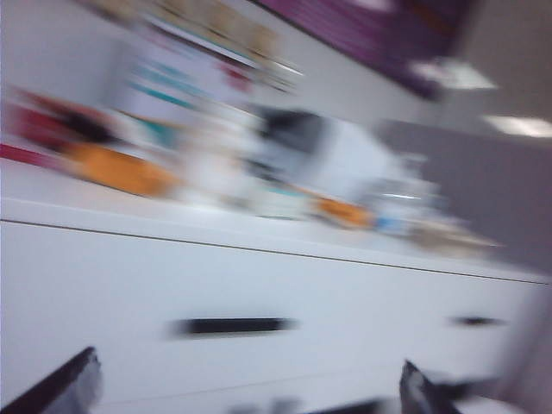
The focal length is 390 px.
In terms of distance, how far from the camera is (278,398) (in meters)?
0.562

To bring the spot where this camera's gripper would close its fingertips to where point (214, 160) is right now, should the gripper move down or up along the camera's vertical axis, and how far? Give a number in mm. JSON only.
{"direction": "up", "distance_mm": 93}

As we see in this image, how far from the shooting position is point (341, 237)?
58.4cm

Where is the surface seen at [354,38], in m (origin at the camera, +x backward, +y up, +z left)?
(-1.280, 0.553, -0.233)

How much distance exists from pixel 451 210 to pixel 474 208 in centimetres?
7.0

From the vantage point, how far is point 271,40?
111.2cm

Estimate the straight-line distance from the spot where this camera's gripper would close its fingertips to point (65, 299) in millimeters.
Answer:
319

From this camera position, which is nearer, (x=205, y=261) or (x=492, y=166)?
(x=205, y=261)

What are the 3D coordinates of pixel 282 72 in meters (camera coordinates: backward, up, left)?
(-1.176, 0.408, 0.003)

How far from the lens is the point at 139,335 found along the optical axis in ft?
1.324

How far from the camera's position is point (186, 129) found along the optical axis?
1.495 ft

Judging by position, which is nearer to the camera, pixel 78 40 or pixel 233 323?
pixel 233 323

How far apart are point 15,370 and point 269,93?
3.252 feet

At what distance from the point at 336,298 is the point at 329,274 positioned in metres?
0.048

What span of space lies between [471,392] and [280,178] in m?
0.725

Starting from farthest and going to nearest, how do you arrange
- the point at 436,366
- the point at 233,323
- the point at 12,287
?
the point at 436,366
the point at 233,323
the point at 12,287

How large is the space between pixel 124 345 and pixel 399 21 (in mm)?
1356

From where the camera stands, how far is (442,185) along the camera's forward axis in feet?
4.060

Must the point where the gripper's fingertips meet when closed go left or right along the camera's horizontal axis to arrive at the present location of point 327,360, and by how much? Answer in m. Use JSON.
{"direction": "right", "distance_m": 0.076}

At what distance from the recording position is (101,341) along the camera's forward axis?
38.2cm

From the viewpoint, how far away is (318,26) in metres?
1.191

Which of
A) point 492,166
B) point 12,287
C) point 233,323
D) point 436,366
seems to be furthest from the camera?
point 492,166

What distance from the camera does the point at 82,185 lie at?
0.401 metres

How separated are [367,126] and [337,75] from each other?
0.243 meters

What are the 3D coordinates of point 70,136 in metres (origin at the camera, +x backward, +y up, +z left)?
(-0.512, 0.093, 0.277)

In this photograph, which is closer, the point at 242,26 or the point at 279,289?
the point at 279,289

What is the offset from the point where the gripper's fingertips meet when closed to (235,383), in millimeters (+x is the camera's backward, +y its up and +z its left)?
(-409, -187, 52)
